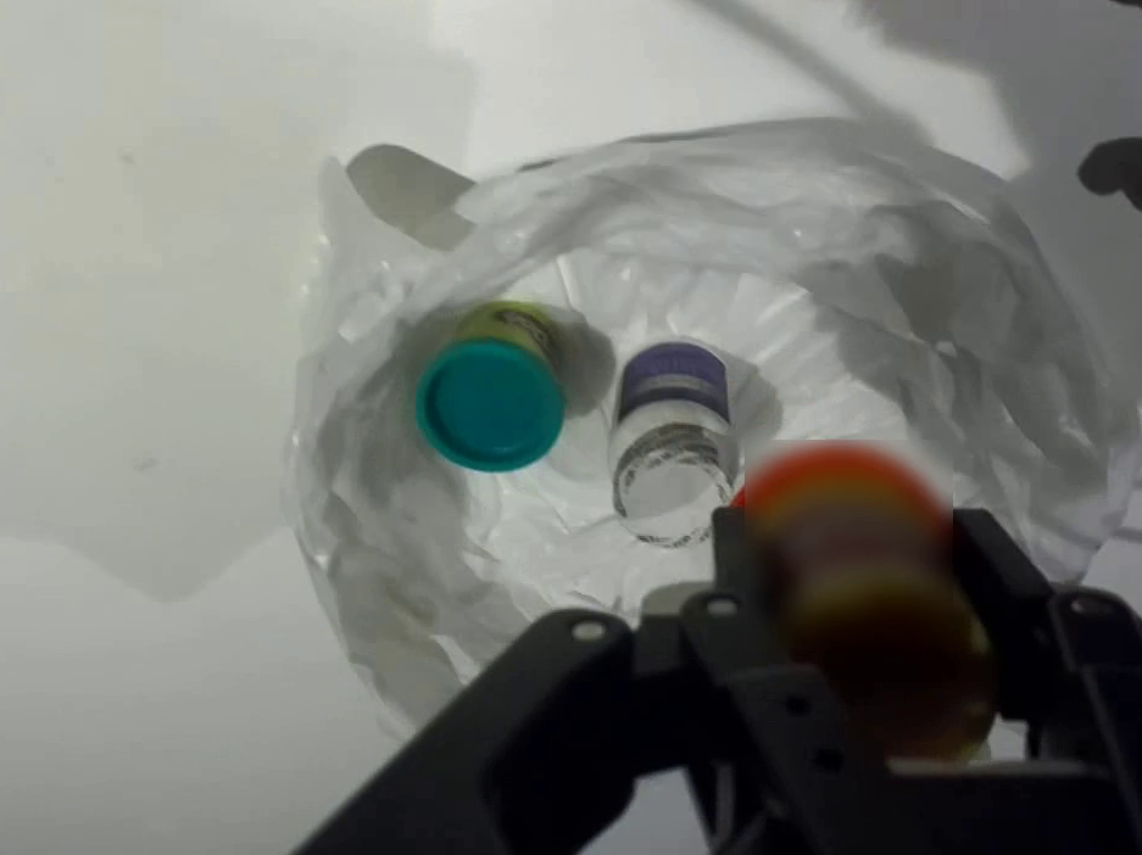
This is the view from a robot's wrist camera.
Looking at the orange-lidded tub at x=865, y=609, would the white bottle have to come closer to the camera or go farther from it to end up there?
Closer.
Is the white bottle too wide for fingers limited to a 3 inches opening? Return a boolean.
False
I need the white bottle at the orange-lidded tub at x=865, y=609. Do I move it left or right in the picture?
Right.
Would a person carrying the teal-lidded tub at x=492, y=402 over to the orange-lidded tub at x=865, y=609 have to move it toward the right or the left side of the photo?
Right.
Which direction on screen, down or up, brings the teal-lidded tub at x=492, y=402 to the orange-lidded tub at x=865, y=609?
Down.
